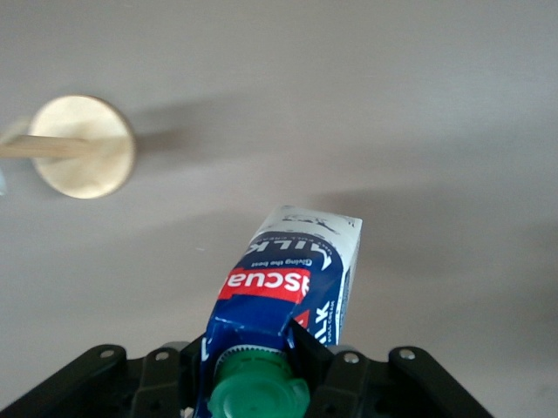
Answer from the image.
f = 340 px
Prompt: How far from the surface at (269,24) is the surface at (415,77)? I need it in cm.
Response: 18.1 cm

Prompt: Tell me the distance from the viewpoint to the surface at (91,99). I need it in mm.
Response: 398 mm

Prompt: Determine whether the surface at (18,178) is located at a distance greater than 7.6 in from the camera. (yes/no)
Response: yes

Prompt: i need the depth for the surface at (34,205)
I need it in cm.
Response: 43.5 cm

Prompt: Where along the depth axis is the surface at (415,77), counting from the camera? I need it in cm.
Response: 39.4 cm

